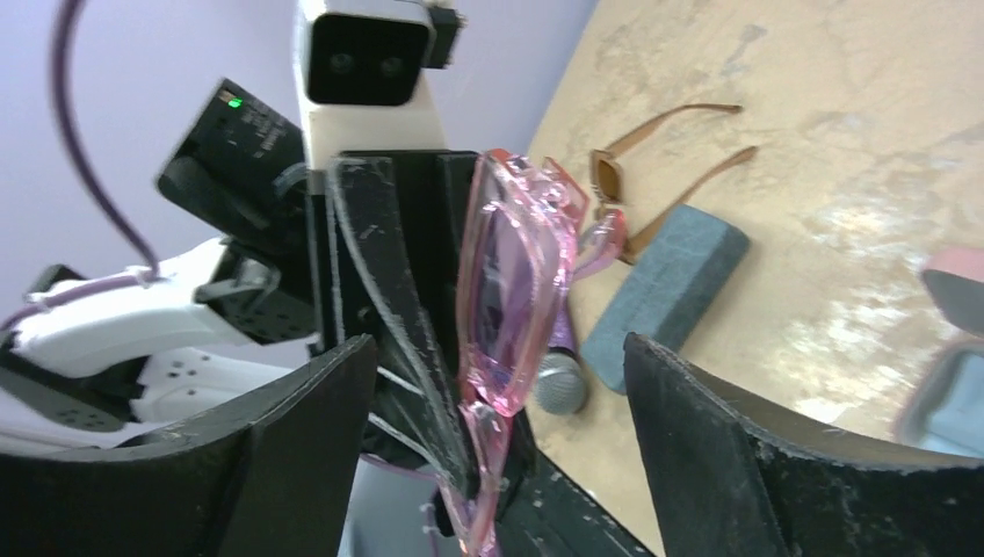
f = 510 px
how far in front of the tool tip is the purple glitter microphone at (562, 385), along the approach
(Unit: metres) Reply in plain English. Moving straight along its axis, the tool tip reaches the level of the purple glitter microphone at (562, 385) after 0.162 metres.
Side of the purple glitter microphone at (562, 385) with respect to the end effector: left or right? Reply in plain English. From the hand's current position, the purple glitter microphone at (562, 385) is to the right.
